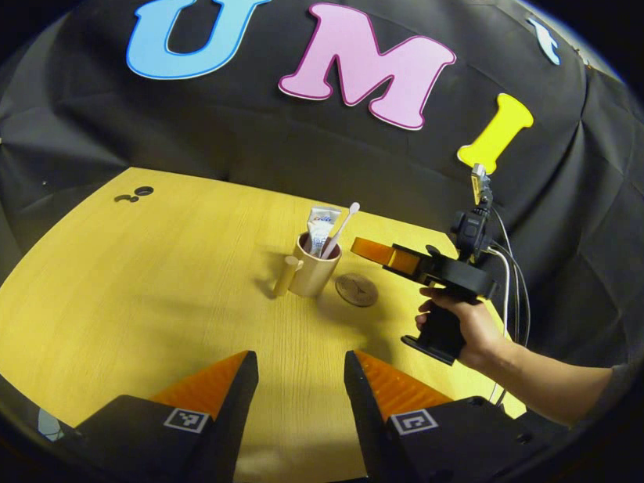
I want to know how far the bare yellow wooden desktop at (148, 301) is from the camera. Measure in centimeters. No need to be exact. Digits only.
31
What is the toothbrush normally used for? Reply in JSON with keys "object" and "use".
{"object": "toothbrush", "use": "cleaning teeth"}
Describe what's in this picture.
A wide-angle view over gripper jaws shows a yellow wood-look table with a cup holding a toothbrush and a tube, while a hand on the right holds another orange-and-black gripper in front of a black backdrop with colorful letters.
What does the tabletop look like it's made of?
It looks like light yellowish wood or a wood-grain laminate.
